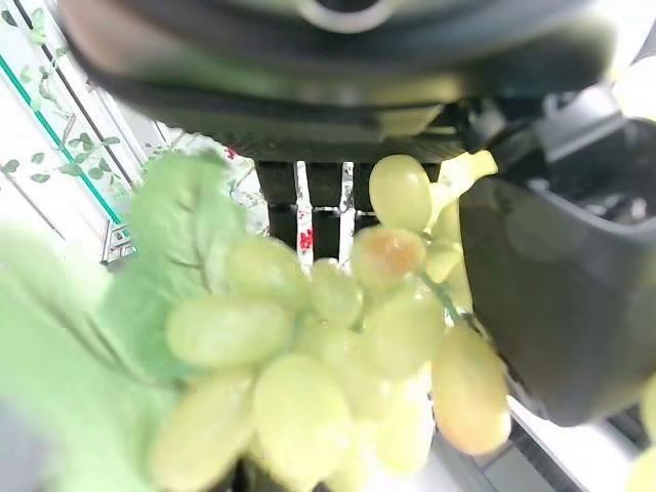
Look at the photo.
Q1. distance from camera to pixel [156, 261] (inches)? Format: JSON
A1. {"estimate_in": 3.2}

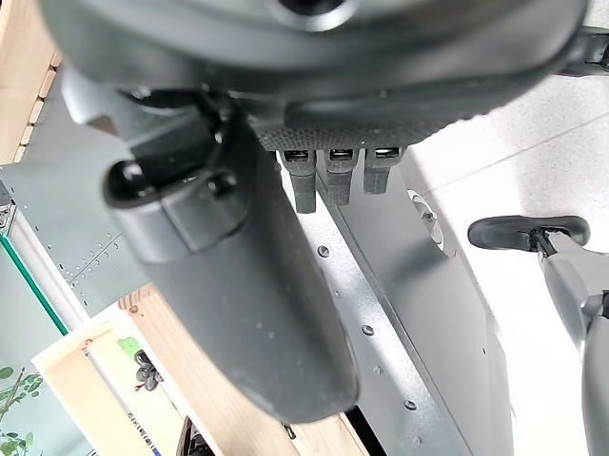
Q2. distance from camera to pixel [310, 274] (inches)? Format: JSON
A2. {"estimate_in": 2.7}

